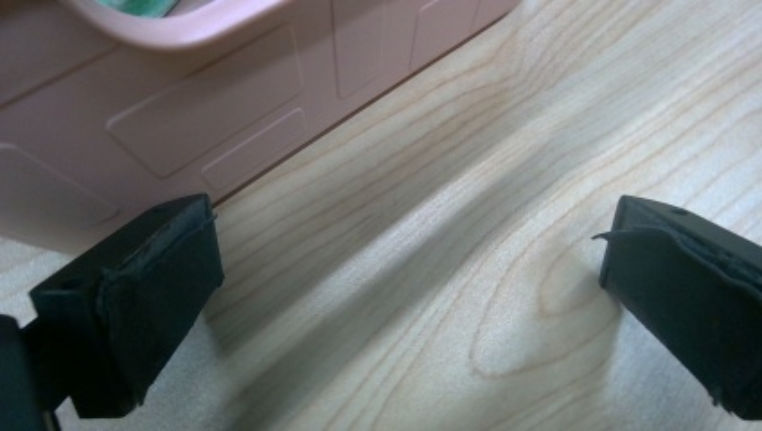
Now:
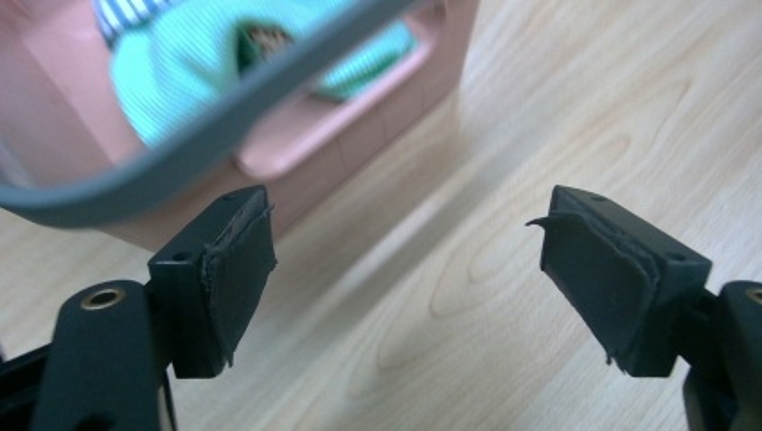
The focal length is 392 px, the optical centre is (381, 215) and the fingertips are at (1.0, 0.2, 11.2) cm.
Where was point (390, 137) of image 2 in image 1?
[419, 65]
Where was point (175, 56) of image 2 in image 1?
out of view
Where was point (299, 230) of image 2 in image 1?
[250, 199]
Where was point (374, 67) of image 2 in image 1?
out of view
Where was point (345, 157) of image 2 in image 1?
[341, 76]
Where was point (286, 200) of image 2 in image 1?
[224, 129]
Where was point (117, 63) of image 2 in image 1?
out of view
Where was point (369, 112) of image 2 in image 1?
out of view
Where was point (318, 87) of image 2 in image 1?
out of view
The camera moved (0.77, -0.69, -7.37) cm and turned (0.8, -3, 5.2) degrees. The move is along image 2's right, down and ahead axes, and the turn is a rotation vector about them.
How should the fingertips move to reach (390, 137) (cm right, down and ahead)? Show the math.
Match in image 1: (419, 65)
Lens distortion: small
Without the rotation = (419, 65) rotated by (-0.8, 3, -5.2) degrees = (426, 67)
Parallax in y = 67 − 137 = -70 px
Pixels from centre = 67 − 215 = -148 px
Depth = (focal length × move down − pixels from centre × move ahead) ÷ parallax = (392 × (-0.69) − (-148) × (-7.37)) ÷ (-70) = (-270.48 − 1090.76) ÷ (-70) = -1361.24 ÷ (-70) = 19.4 cm
Right of the camera = (x − centre x) × depth ÷ focal length = (390 − 381) × 19.4 ÷ 392 = 0.4 cm
Down from the camera = (y − centre y) × depth ÷ focal length = (137 − 215) × 19.4 ÷ 392 = -3.9 cm
Offset = (right, down, depth) − fingertips = (0.4, -3.9, 19.4) − (1.0, 0.2, 11.2) = (-0.6, -4.1, 8.2) cm
Is that point where the fingertips would close? no
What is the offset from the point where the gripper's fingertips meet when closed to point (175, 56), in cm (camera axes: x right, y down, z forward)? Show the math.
Match in image 1: out of view, so can't triangulate
Depth by eye ≈ 16.5 cm
Right of the camera ≈ -8.8 cm
Down from the camera ≈ -6.8 cm
Offset = (right, down, depth) − fingertips = (-8.8, -6.8, 16.5) − (1.0, 0.2, 11.2) = (-9.8, -7.0, 5.3) cm
Is that point where the fingertips would close? no
